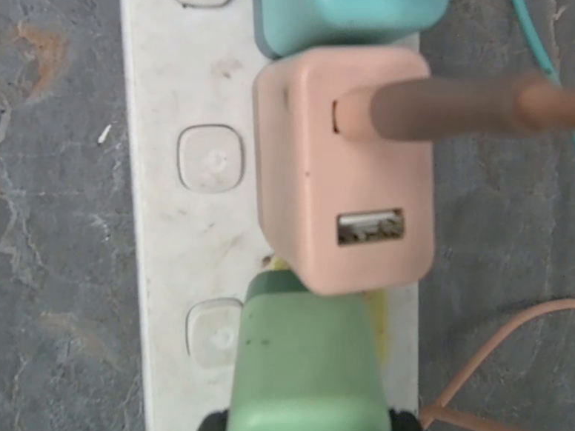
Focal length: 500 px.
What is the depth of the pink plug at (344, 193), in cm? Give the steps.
Real size ≈ 3.9 cm
Edges: (340, 47), (348, 292)
Size in pixels = sqrt((348 - 340)^2 + (292 - 47)^2) = 245 px
Distance from the camera = focal length * real size / size in pixels = 500 * 3.9 / 245 = 8.0 cm
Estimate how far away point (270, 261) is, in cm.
13.0
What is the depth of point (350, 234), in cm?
8.7
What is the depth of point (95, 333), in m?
0.148
